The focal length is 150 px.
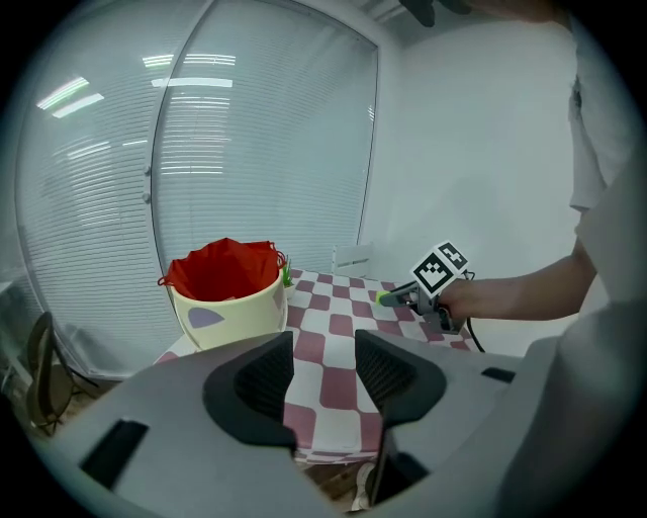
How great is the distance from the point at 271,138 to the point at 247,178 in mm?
213

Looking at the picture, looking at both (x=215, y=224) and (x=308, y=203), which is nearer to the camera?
(x=215, y=224)

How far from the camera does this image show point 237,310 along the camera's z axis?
0.158 meters

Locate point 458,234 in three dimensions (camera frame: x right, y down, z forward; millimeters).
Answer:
(759, -138, 695)

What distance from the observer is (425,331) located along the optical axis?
38.4cm

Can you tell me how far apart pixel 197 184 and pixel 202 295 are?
538mm

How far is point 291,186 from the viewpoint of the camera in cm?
68.4

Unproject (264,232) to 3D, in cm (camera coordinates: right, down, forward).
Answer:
(-28.7, -12.6, 69.3)

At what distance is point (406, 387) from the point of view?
1.84 inches

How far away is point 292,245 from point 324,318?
478 millimetres

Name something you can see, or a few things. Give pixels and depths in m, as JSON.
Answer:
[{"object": "red liner", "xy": [224, 292], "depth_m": 0.272}]

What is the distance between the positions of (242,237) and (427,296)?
713 millimetres

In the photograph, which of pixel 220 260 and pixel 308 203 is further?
pixel 308 203

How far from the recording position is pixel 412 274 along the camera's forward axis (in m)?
0.255

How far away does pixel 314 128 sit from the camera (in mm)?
621

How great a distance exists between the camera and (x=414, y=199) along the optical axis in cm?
89.0

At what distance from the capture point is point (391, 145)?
86.0 centimetres

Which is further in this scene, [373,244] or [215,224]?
[373,244]
